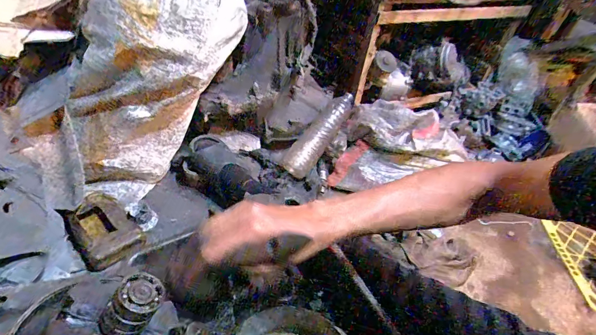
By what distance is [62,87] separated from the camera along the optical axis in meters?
0.723

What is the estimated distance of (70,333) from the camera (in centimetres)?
22.6

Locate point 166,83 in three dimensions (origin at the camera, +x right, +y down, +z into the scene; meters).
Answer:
(-0.270, -0.173, 0.685)

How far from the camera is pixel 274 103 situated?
96.4cm

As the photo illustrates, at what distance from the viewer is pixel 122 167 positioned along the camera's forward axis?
82.7 cm

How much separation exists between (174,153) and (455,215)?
0.748 meters

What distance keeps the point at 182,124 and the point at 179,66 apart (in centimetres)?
24.9

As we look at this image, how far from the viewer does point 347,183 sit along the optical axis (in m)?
0.972

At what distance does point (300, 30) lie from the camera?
89.4 centimetres

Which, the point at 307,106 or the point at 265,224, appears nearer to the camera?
the point at 265,224

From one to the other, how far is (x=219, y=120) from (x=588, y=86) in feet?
3.776

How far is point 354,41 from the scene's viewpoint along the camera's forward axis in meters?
0.976

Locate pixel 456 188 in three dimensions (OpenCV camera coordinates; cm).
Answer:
(17.6, 2.3, 36.8)

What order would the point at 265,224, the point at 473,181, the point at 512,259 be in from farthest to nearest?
the point at 512,259
the point at 473,181
the point at 265,224

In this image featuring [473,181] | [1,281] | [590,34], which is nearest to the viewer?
[473,181]

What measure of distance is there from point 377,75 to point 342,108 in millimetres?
178

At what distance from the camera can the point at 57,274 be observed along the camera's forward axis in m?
0.683

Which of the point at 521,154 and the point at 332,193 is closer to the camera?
the point at 332,193

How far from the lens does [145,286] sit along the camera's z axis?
0.237 meters

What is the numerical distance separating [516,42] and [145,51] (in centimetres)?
126.1

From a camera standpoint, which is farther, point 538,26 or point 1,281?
point 538,26

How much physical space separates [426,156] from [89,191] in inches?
36.03

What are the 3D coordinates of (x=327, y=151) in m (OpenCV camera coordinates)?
(0.088, -0.047, 1.001)
